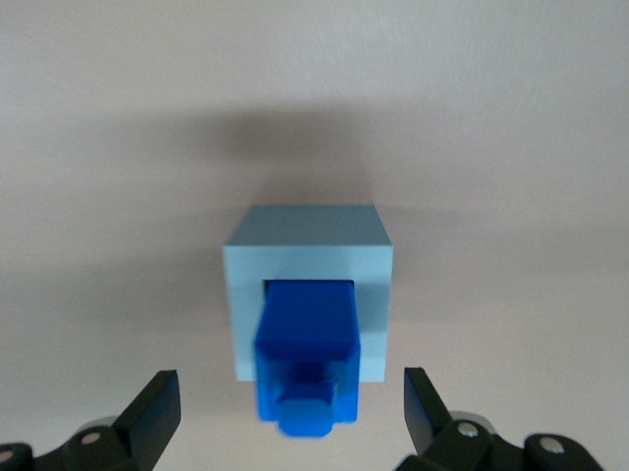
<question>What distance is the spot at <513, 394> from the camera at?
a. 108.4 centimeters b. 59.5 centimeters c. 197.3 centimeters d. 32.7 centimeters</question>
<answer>d. 32.7 centimeters</answer>
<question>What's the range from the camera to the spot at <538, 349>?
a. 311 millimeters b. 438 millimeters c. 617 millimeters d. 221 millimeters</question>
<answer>a. 311 millimeters</answer>
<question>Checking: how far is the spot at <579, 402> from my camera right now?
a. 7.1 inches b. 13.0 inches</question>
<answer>b. 13.0 inches</answer>
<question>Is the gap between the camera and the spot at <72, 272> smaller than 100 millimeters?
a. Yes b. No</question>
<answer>b. No</answer>
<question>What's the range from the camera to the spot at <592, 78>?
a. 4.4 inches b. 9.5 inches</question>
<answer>b. 9.5 inches</answer>
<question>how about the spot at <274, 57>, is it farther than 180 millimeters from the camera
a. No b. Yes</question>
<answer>b. Yes</answer>
